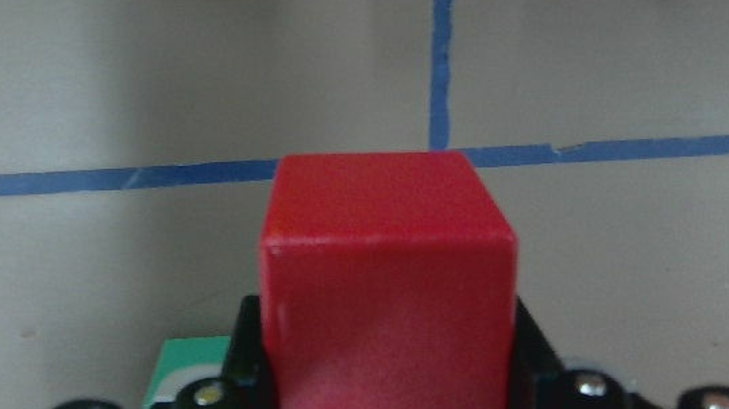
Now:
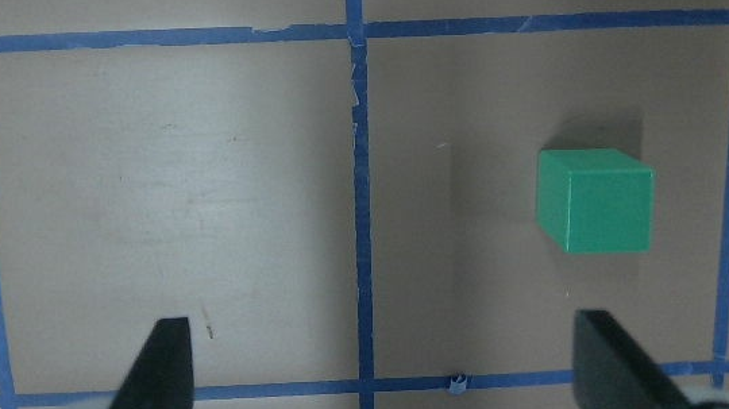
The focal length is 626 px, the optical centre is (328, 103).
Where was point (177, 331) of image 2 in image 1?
on the gripper
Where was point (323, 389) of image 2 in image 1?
out of view
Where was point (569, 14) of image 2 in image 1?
[196, 163]
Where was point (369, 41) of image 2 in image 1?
out of view
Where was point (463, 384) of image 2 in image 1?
out of view
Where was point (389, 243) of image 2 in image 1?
out of view
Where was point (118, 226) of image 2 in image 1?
out of view
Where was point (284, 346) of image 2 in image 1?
out of view
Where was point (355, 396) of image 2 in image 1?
out of view
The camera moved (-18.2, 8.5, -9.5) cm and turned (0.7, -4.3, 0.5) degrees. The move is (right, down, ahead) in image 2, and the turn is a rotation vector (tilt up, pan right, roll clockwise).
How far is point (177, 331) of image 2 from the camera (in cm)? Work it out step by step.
Match in image 1: it moves with the camera, so can't triangulate
Depth ≈ 13.7 cm
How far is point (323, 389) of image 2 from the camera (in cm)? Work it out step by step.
Match in image 1: out of view, so can't triangulate
Depth ≈ 41.7 cm
